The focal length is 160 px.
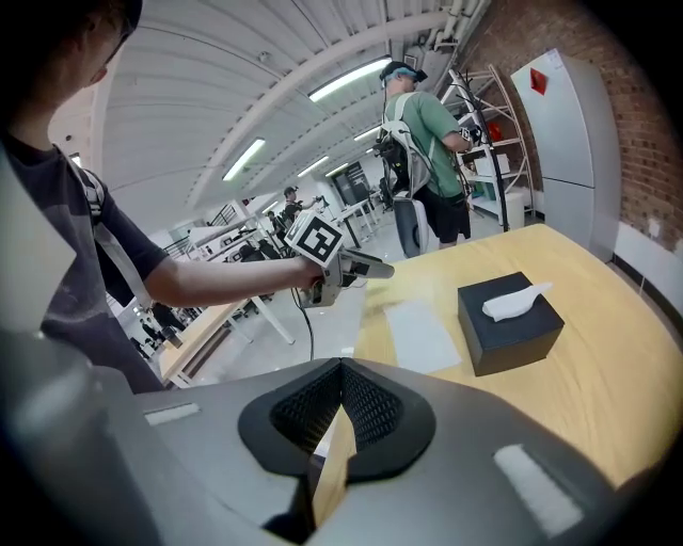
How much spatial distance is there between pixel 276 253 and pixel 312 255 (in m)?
4.285

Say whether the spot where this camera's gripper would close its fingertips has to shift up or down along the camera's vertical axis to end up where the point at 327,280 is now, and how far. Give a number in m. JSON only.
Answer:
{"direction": "up", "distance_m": 0.049}

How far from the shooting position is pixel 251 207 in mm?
5386

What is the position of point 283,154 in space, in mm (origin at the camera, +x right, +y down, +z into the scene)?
(-1537, -3297, 3521)

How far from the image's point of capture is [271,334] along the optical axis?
2098 mm

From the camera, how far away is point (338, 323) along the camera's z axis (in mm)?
1658

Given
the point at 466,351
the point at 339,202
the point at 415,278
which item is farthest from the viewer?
the point at 339,202

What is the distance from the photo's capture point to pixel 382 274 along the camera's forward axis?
0.310 metres

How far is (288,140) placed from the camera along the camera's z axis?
3.001 metres

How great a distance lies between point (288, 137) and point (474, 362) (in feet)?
14.719

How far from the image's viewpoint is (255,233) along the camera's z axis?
4360 mm

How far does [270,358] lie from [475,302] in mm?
1989

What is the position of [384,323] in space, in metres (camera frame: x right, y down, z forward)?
(0.093, 0.097, 0.333)

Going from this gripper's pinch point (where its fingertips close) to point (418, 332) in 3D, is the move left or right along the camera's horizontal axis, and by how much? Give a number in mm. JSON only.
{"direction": "right", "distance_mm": 151}

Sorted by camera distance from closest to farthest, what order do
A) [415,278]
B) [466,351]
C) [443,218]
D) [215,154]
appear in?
[466,351] < [415,278] < [443,218] < [215,154]

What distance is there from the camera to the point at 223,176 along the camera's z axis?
243.6 centimetres

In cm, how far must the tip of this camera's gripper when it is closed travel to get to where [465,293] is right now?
22.1

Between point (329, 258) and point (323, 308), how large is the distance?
185.9 centimetres

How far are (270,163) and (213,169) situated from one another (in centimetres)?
185.1

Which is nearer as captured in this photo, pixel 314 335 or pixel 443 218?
pixel 443 218

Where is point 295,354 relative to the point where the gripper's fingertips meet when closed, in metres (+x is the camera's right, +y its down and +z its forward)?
(-0.474, 0.739, 1.447)

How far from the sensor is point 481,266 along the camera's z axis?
0.319 m

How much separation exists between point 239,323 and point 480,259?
3779 mm

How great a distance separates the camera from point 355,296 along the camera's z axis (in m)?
1.922

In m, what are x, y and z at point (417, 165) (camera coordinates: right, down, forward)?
(0.424, -0.626, 0.741)

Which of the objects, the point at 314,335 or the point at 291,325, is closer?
the point at 314,335

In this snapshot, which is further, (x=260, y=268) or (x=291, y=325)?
(x=291, y=325)
